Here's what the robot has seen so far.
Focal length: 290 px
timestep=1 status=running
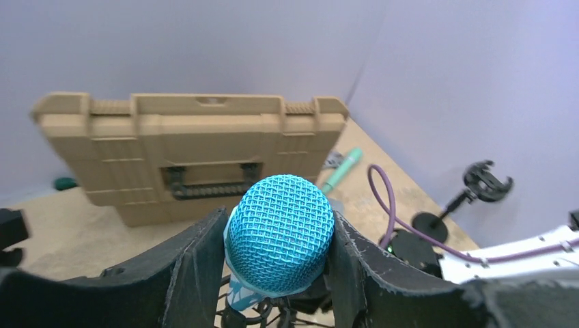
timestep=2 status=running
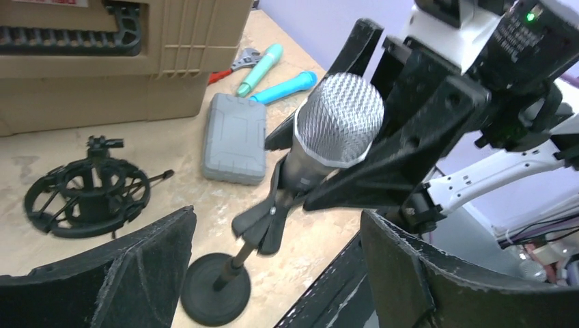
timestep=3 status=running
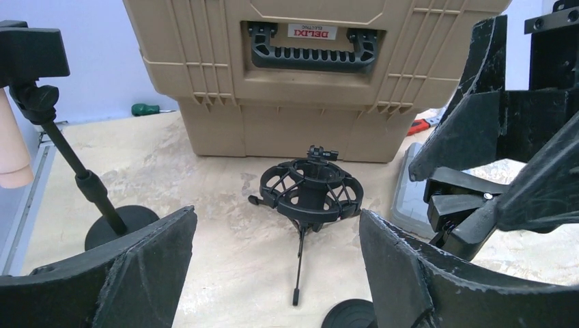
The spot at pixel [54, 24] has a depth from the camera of 52.5 cm.
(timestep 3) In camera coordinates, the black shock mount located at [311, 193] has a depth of 24.9 cm.
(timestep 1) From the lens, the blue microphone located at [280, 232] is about 11.0 cm away.
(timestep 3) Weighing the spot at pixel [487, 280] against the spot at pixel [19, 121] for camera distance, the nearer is the spot at pixel [487, 280].
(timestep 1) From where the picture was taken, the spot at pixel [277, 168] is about 53.2 cm away.
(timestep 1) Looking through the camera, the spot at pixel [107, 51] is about 58.6 cm away.
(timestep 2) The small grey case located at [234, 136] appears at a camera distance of 58.3 cm.
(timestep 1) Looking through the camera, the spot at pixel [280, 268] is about 10.9 cm away.
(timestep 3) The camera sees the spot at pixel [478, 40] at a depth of 19.9 cm.
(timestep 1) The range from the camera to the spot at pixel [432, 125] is 89.4 cm.
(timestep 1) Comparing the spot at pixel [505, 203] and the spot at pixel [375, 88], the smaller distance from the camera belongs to the spot at pixel [505, 203].
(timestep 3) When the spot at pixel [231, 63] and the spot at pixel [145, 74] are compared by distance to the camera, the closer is the spot at pixel [231, 63].
